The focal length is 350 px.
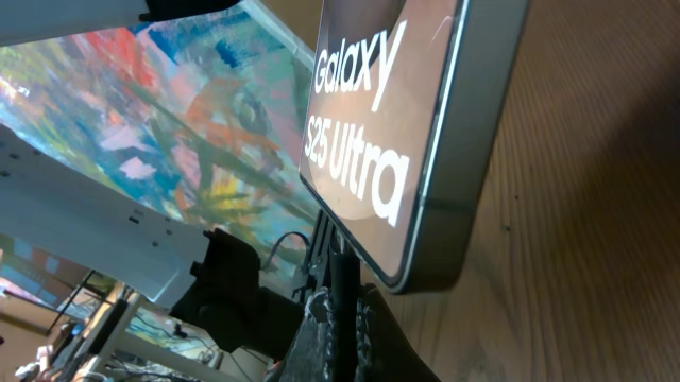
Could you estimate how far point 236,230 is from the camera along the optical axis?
53.49 inches

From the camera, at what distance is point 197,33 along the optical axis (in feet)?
2.538

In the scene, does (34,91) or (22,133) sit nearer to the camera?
(34,91)

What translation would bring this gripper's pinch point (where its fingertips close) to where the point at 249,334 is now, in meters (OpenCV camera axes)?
(-0.084, 0.106, 0.236)

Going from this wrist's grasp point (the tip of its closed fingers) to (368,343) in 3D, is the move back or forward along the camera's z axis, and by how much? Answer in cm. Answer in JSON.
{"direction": "back", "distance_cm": 2.8}

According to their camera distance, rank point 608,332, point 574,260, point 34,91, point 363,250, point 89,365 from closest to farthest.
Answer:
point 363,250
point 608,332
point 574,260
point 34,91
point 89,365

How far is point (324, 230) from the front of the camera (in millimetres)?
497

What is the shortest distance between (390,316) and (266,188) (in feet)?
3.585

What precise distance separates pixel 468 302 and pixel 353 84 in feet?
0.866

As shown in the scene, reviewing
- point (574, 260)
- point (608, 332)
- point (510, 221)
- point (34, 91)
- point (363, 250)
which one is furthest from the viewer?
point (34, 91)

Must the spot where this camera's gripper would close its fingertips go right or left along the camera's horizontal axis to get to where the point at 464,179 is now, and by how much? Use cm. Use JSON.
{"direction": "right", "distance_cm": 1.6}

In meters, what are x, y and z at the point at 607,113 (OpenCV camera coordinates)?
(0.229, -0.065, 0.289)

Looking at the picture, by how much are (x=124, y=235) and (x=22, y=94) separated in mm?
1132

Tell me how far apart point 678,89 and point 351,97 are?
315 mm

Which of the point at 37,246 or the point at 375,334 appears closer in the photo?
the point at 375,334

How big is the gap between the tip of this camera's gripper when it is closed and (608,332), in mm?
203

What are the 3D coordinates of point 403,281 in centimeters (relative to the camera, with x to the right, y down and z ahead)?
(0.9, 1.2, 4.5)

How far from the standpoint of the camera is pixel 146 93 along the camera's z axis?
93.3 centimetres

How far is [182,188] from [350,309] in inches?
50.02

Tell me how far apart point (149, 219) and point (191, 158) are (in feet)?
2.828

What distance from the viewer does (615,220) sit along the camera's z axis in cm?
23.6

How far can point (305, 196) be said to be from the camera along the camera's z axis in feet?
3.704

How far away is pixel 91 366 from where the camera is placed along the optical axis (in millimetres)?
1099

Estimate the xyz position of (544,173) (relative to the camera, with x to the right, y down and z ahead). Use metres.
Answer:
(0.183, -0.014, 0.301)

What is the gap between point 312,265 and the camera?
17.55 inches

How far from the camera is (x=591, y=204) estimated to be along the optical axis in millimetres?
255

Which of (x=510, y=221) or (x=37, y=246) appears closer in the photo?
(x=37, y=246)
